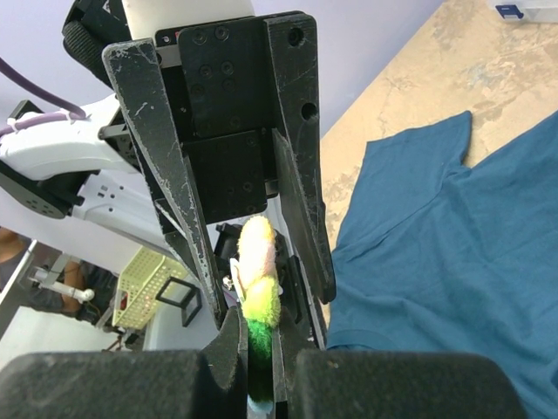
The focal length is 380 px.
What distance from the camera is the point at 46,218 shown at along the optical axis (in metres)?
1.021

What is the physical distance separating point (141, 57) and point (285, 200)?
3.47 inches

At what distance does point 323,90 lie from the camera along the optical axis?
75.6 centimetres

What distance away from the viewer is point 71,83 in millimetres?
691

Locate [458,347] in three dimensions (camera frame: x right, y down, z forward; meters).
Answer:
(0.160, 0.123, 0.339)

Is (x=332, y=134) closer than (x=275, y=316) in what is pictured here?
No

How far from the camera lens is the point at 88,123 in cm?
34.9

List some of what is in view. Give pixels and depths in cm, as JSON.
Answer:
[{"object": "brooch", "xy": [257, 288], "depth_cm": 11.4}]

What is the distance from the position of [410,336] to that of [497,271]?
0.111m

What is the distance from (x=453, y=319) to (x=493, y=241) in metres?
0.087

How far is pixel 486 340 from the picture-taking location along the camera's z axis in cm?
33.1

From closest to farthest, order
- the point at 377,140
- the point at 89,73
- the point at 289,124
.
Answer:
1. the point at 289,124
2. the point at 377,140
3. the point at 89,73

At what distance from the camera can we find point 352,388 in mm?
36

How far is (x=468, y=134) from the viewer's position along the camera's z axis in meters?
0.469

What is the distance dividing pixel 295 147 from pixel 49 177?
0.379 m

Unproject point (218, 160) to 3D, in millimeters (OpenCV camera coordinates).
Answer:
(-32, -26, 197)

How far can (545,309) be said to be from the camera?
0.308 m

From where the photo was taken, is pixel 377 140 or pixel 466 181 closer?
pixel 466 181
